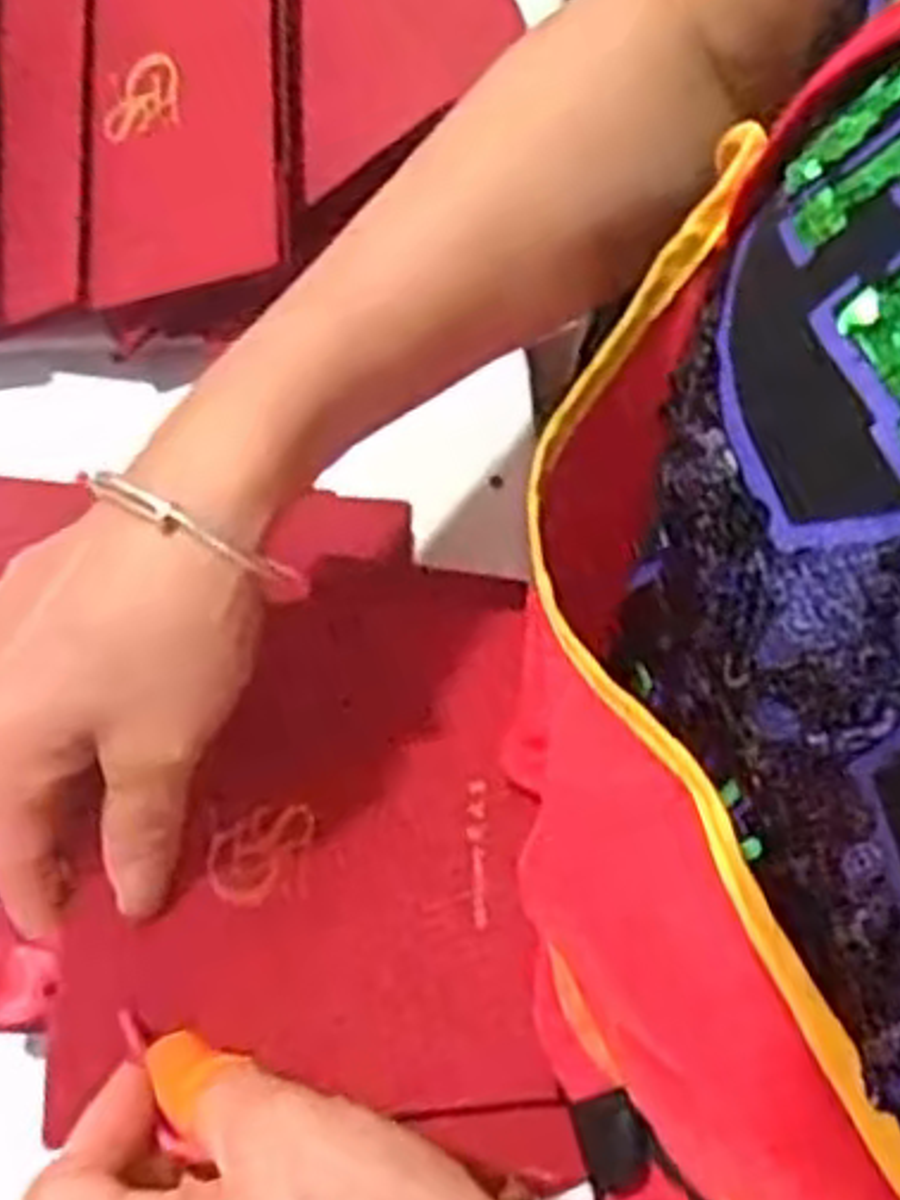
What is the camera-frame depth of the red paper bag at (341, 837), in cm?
38.2
